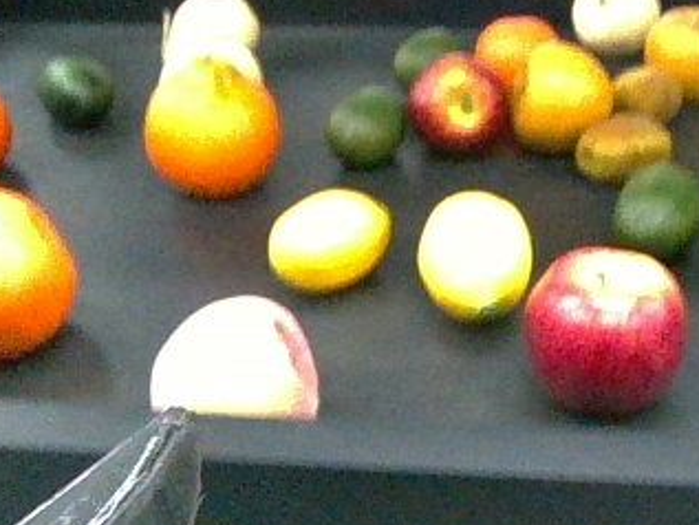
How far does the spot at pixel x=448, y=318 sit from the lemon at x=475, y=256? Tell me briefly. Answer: Around 0.046m.
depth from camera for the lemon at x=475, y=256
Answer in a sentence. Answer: That's 0.499m.
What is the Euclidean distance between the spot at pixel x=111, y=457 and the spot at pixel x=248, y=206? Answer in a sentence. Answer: It comes to 0.590m.
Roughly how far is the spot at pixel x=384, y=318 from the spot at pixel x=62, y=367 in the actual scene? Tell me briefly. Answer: About 0.180m, straight-line.
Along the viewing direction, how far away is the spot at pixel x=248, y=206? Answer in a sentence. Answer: It's roughly 0.676m from the lens.
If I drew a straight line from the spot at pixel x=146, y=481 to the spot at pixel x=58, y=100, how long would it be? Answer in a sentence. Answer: My estimate is 0.750m.
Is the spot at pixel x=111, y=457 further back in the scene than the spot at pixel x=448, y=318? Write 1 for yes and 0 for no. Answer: 0
